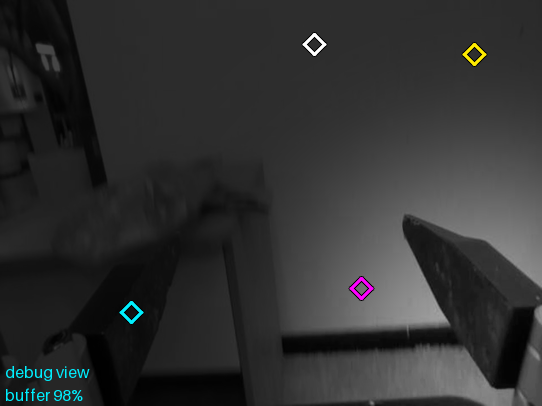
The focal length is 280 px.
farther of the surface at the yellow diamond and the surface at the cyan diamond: the surface at the yellow diamond
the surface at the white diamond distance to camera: 0.623 m
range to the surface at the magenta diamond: 0.765 m
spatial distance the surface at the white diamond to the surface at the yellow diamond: 0.355 m
